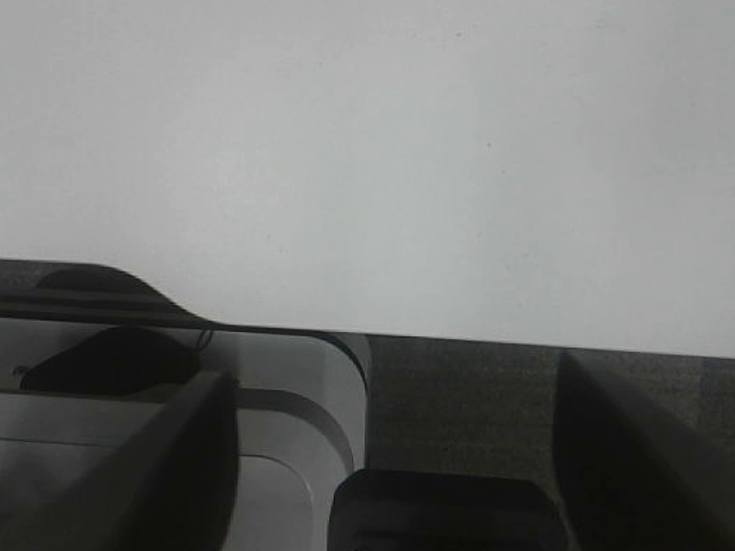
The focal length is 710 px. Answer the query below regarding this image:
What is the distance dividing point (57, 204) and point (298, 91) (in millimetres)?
121

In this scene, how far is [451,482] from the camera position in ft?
1.128

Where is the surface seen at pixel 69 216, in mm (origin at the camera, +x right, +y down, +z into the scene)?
(-134, -27, 323)

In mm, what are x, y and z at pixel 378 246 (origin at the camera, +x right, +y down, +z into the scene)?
(5, -13, 313)

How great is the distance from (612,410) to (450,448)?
1102 mm

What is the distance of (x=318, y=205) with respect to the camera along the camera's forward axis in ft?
1.019

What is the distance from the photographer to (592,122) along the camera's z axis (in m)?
0.294

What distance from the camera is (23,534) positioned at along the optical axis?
0.074 m

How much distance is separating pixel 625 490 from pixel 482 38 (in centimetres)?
23.5

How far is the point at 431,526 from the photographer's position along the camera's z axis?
33.1 centimetres

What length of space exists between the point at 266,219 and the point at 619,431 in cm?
23.8

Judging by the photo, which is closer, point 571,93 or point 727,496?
point 727,496

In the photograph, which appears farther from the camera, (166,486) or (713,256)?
(713,256)

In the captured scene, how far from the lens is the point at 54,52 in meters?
0.302

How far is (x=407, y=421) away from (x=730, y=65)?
93.1 cm

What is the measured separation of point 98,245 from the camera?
1.067 ft

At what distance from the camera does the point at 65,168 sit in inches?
12.43

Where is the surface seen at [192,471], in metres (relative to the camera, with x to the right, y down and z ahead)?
(-0.023, 0.026, 0.096)

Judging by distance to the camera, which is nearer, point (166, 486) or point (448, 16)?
point (166, 486)

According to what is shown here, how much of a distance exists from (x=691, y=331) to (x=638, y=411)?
241mm

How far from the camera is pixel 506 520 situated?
331 millimetres
